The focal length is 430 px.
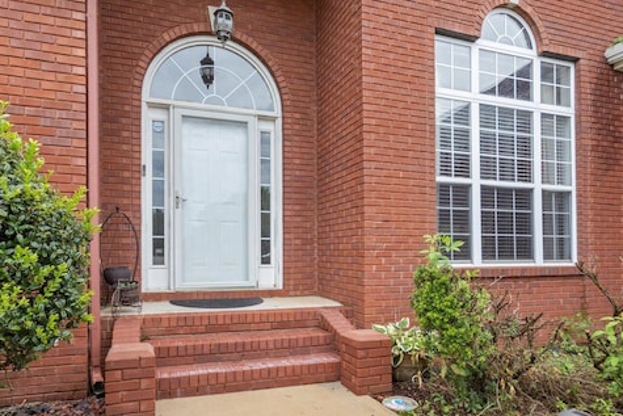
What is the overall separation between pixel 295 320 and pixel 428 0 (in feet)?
11.8

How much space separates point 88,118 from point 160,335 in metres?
1.95

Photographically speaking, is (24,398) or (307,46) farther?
(307,46)

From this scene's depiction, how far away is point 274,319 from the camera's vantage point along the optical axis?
13.6 ft

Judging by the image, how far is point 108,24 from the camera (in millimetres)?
4404

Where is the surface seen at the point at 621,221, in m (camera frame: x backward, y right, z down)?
(-5.89, 3.88, 0.16)

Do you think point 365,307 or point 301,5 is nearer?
point 365,307

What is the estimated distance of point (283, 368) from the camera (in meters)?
3.61

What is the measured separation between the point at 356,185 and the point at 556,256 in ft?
9.29

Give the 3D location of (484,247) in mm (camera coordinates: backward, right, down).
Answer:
(-5095, 1924, 438)

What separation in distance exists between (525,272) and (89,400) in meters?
4.57

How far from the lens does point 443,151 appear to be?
4.87 metres

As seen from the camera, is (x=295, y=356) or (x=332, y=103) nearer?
(x=295, y=356)

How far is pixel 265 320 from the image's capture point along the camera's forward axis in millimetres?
4091

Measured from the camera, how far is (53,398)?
3.12 m

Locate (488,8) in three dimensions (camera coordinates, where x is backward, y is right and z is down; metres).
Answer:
(-5.07, 1.98, -2.25)

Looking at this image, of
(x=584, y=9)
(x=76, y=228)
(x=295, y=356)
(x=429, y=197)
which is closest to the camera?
(x=76, y=228)

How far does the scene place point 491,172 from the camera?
5156 millimetres

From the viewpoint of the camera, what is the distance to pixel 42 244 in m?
2.14

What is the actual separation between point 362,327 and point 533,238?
251cm

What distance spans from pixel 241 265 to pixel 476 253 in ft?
8.66

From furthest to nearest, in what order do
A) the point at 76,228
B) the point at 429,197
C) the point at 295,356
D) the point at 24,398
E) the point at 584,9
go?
the point at 584,9, the point at 429,197, the point at 295,356, the point at 24,398, the point at 76,228

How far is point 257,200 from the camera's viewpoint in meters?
5.10
